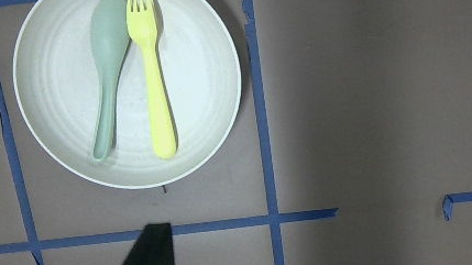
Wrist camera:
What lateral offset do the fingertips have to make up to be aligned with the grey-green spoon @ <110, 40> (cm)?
left 17.7cm
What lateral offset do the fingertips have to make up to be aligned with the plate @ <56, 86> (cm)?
left 23.2cm
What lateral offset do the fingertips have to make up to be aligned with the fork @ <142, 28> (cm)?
left 14.7cm
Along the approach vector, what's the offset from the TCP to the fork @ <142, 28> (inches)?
12.0in
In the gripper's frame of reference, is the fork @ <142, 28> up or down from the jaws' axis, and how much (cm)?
up 4.8cm
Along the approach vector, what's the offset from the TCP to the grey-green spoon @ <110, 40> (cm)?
30.6cm
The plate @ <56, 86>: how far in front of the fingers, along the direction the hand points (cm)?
31.3cm
